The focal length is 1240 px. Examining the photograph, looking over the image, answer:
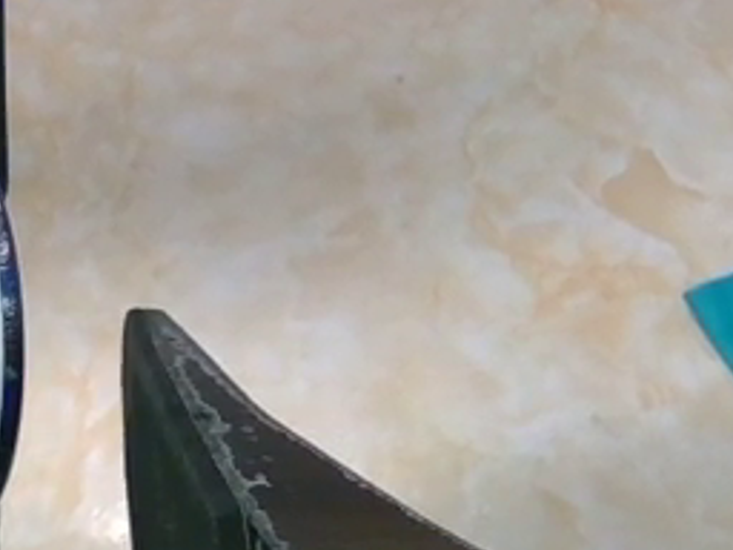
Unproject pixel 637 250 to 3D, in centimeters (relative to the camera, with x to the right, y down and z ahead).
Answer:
(8.7, -0.9, 45.8)

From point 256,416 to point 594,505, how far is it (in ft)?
1.032

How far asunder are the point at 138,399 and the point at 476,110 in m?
0.386

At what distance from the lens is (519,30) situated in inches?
20.56

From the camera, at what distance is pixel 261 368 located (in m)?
0.448

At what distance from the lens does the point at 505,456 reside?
1.383 ft

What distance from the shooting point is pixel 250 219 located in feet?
1.587

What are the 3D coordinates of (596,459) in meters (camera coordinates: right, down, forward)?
(0.067, 0.056, 0.418)

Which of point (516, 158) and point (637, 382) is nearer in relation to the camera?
point (637, 382)

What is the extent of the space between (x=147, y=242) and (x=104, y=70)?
0.100m

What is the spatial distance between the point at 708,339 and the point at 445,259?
8.7cm

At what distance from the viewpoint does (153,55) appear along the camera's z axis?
1.774ft

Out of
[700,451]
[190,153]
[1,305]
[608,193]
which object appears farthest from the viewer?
[190,153]

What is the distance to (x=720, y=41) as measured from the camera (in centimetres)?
50.5

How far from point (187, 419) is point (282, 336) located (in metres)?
0.348

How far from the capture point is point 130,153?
510 millimetres

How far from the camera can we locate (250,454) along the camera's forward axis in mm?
100

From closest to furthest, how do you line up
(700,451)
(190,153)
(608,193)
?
(700,451), (608,193), (190,153)

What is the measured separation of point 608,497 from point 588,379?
0.040 meters

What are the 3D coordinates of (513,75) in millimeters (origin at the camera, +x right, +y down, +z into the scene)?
(54, -78, 508)

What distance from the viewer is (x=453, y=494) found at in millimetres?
417

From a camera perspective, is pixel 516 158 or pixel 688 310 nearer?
pixel 688 310

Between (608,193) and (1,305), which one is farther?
(608,193)
